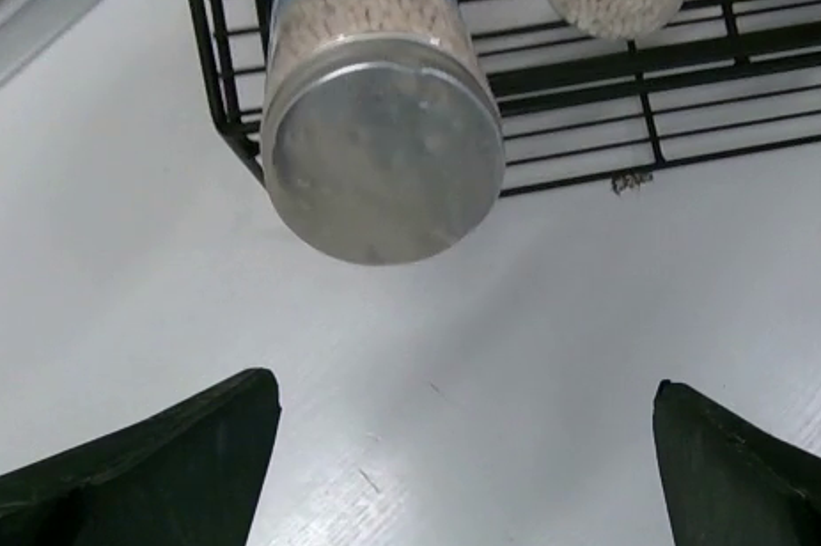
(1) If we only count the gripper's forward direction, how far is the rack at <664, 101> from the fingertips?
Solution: Something like 30.0 centimetres.
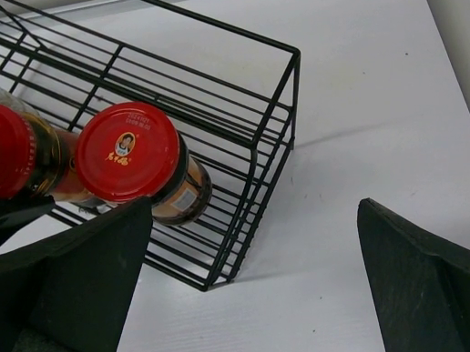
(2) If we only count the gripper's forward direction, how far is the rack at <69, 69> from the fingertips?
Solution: Something like 15.8 centimetres.
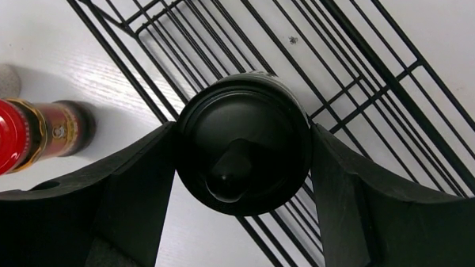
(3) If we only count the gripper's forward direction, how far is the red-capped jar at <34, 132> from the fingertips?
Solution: Something like 5.8 centimetres.
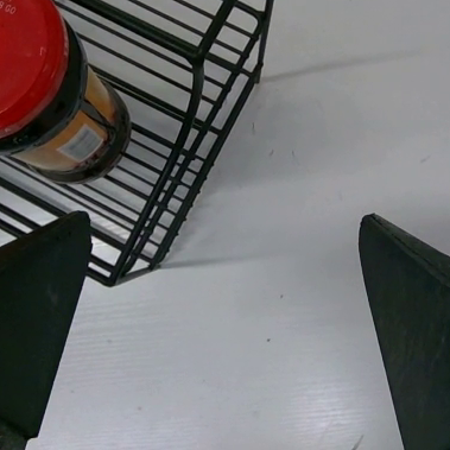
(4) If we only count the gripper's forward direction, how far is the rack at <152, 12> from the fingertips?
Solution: Something like 32.3 centimetres.
